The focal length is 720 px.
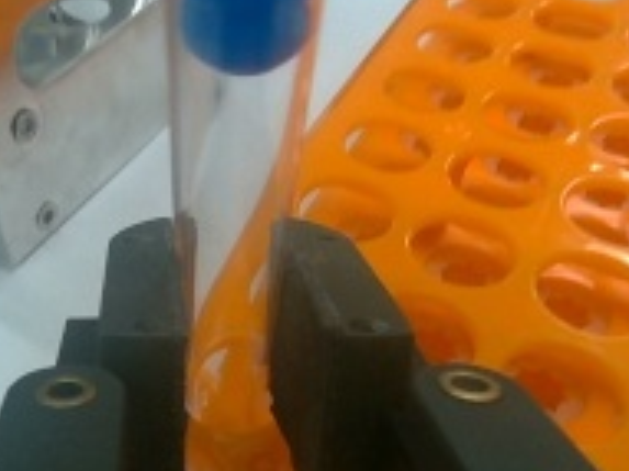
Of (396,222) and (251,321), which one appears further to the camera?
(396,222)

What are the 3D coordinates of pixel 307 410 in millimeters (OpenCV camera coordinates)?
(-1, 20, 82)

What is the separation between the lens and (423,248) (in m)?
0.14

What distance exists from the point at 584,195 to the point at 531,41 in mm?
54

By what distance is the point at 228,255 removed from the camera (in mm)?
82

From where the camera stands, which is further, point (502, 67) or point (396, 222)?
point (502, 67)

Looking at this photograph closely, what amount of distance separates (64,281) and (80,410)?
130 mm

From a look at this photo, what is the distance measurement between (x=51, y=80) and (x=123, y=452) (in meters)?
0.14

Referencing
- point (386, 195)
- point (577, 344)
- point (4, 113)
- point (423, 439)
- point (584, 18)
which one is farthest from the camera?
point (584, 18)

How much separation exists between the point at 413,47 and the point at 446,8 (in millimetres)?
22

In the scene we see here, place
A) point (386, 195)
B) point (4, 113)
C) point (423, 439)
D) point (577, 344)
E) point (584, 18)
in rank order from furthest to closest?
point (584, 18) → point (4, 113) → point (386, 195) → point (577, 344) → point (423, 439)

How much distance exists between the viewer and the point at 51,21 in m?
0.18

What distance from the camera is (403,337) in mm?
77

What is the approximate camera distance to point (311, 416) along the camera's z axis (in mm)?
81

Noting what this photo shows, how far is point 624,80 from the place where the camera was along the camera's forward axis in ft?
0.59

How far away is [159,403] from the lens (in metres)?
0.08

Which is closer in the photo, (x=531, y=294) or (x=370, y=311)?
(x=370, y=311)

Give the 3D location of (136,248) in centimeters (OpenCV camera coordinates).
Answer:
(-2.4, 0.2, 9.4)

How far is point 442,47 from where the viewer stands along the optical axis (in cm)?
19.1

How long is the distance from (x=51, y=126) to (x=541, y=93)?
0.390ft

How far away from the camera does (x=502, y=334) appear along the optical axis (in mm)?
123

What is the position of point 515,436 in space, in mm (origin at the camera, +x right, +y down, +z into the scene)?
(18, 19, 69)

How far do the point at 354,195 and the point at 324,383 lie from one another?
7.3 cm
